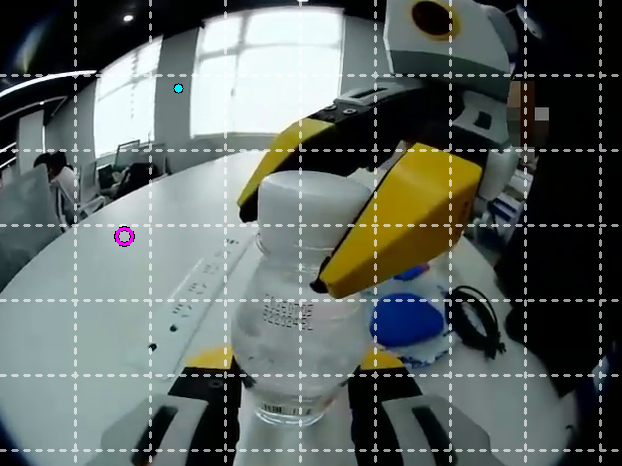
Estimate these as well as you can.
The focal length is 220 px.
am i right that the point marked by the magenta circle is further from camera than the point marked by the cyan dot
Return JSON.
{"answer": false}
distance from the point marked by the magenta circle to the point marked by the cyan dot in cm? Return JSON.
{"answer_cm": 291.6}
